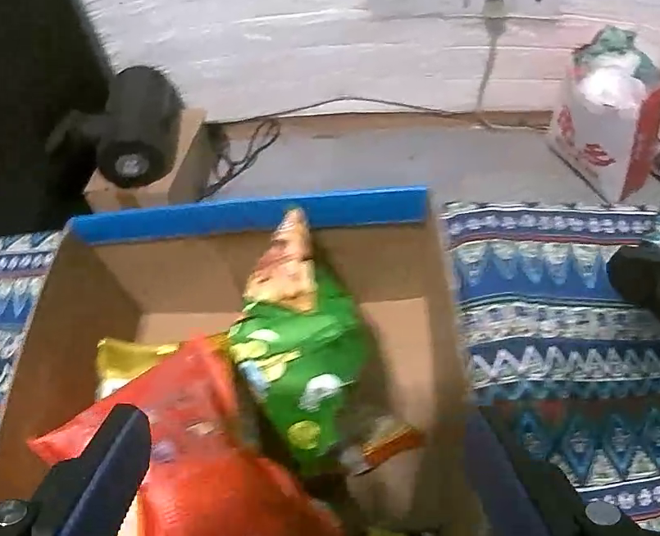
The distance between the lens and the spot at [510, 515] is 81 mm.
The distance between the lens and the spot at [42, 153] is 690 mm.
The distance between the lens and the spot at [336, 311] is 252 mm.
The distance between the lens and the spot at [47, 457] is 164 mm.
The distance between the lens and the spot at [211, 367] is 224 mm.
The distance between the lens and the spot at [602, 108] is 666 mm.
